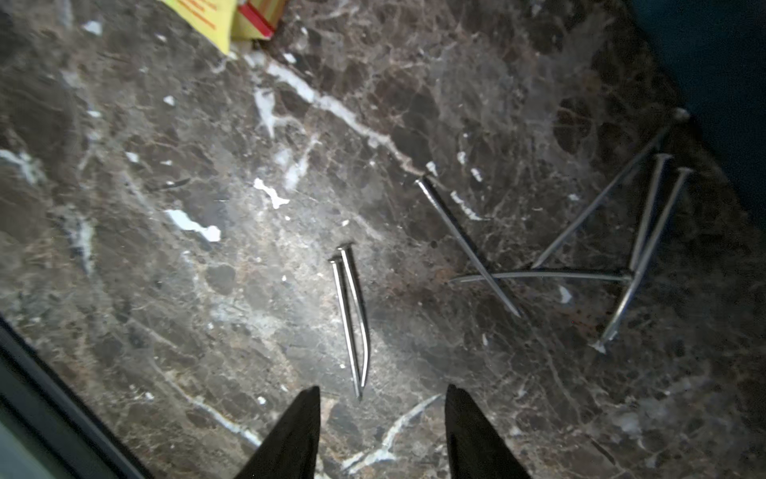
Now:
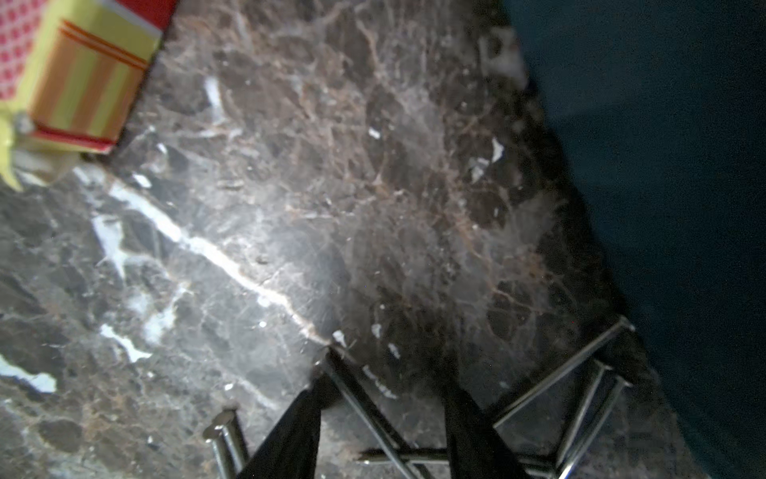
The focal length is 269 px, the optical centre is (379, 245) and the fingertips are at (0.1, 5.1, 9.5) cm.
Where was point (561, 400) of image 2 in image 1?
[629, 208]
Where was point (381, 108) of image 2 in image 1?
out of view
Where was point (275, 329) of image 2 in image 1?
[381, 167]
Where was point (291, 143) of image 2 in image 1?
[394, 10]
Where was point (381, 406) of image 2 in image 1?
[467, 228]
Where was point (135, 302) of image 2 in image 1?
[279, 157]
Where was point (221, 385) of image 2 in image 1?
[339, 222]
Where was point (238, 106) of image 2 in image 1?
out of view
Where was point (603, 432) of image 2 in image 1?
[671, 233]
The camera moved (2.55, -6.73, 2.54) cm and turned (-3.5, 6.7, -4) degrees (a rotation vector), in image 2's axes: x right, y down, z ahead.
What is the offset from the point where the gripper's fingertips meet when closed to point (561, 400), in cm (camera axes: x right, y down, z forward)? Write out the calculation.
In image 1: (629, 208)
Lens distortion: small
With the camera's turn undone = (629, 208) rotated by (3.5, -6.7, 4) degrees = (580, 210)
Parallax in y = 210 - 400 = -190 px
Pixels from centre = 210 - 245 = -35 px
Depth = (focal length × move down - pixels from centre × move ahead) / parallax = (269 × (-6.73) - (-35) × 2.54) / (-190) = (-1810.37 - (-88.9)) / (-190) = -1721.47 / (-190) = 9.1 cm
Right of the camera ≈ 6.2 cm
Down from the camera ≈ 4.9 cm
Offset = (right, down, depth) - fingertips = (6.2, 4.9, 9.1) - (0.1, 5.1, 9.5) = (6.1, -0.2, -0.4) cm
Would the fingertips close on that exact spot? no
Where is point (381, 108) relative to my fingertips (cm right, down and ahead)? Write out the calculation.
In image 1: out of view, so can't triangulate
Depth by eye ≈ 7.5 cm
Right of the camera ≈ 0.1 cm
Down from the camera ≈ -3.6 cm
Offset = (right, down, depth) - fingertips = (0.1, -3.6, 7.5) - (0.1, 5.1, 9.5) = (0.0, -8.7, -2.0) cm
Would the fingertips close on that exact spot? no
